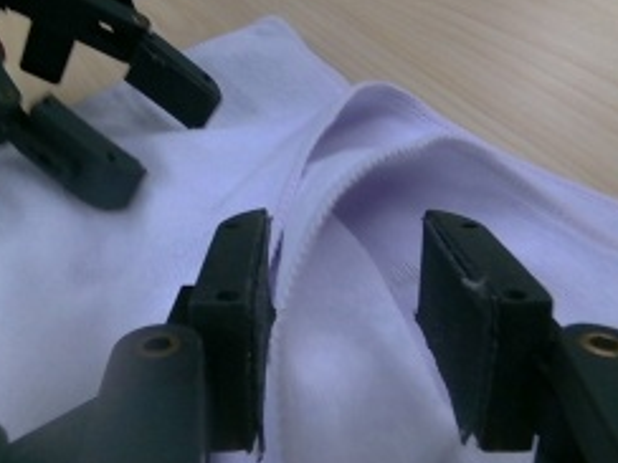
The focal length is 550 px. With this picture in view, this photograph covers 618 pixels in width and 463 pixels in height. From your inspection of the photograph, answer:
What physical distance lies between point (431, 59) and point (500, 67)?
0.03 m

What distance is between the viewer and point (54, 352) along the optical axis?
0.19 meters

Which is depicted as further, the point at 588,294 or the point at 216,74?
the point at 216,74

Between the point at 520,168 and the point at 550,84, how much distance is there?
6.0cm

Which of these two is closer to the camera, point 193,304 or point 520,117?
point 193,304

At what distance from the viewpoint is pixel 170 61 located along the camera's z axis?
0.22m

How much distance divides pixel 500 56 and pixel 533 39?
2.1 cm

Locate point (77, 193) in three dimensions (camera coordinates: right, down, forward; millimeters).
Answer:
(-86, -14, 201)

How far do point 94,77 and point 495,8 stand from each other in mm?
224

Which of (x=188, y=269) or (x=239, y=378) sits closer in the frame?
(x=239, y=378)

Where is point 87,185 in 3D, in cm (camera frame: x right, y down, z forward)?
(-8.1, -1.7, 19.8)

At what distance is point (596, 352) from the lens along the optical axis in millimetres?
67

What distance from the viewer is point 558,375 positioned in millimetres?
68

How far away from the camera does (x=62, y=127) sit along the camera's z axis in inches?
7.47

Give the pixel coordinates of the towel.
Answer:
[333, 211]

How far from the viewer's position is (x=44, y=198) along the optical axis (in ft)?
0.71

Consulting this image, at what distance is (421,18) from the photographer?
0.30m

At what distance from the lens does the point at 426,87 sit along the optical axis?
0.26 metres
